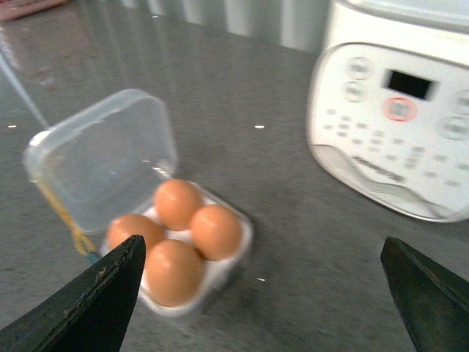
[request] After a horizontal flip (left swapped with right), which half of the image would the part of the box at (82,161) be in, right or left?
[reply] right
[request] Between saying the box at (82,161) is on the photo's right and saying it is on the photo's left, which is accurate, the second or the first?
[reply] the second
